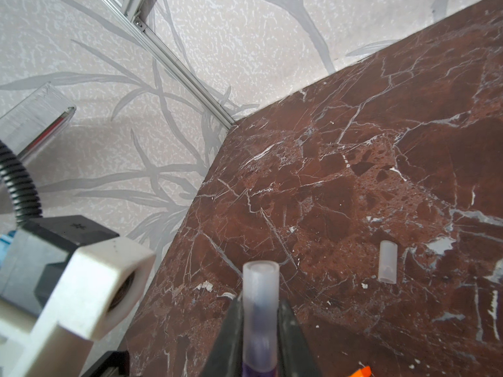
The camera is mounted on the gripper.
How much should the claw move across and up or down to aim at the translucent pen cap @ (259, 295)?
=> Right: 0.0 cm and up: 1.3 cm.
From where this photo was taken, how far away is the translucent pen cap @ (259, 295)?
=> 8.5 cm.
